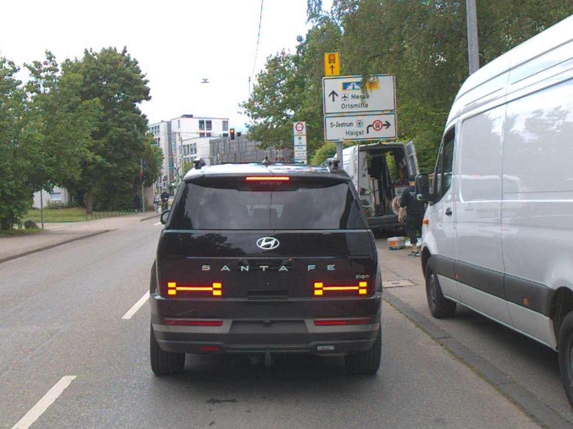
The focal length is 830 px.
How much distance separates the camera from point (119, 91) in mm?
58209

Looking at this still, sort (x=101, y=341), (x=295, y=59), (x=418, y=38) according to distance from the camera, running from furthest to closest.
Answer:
(x=295, y=59), (x=418, y=38), (x=101, y=341)

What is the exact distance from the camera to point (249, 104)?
62449 millimetres

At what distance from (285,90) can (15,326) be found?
53805 mm

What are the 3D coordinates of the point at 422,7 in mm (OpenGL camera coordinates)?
(3289, 4777, -19895)

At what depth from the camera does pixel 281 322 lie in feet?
19.8

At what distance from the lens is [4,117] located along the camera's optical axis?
32087 millimetres

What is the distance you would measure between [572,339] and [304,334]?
72.7 inches

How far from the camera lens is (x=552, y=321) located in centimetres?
608

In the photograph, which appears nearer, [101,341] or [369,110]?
[101,341]

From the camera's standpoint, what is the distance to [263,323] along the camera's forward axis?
6.02 m

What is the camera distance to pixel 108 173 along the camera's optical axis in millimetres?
58000

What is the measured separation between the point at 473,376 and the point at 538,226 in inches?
56.2

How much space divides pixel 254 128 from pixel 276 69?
197 inches

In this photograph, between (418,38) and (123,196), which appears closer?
(418,38)

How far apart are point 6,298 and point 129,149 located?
4703cm

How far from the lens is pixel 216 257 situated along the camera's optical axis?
5.94 metres

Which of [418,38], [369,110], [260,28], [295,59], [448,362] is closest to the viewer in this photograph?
[448,362]

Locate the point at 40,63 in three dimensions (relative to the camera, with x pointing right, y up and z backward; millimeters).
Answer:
(-10385, 6088, -34493)

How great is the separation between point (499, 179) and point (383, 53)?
746 inches

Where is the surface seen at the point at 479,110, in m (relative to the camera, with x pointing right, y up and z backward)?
(1.80, 0.93, -7.77)

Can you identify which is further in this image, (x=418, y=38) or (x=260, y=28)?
(x=260, y=28)

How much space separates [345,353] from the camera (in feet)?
20.6
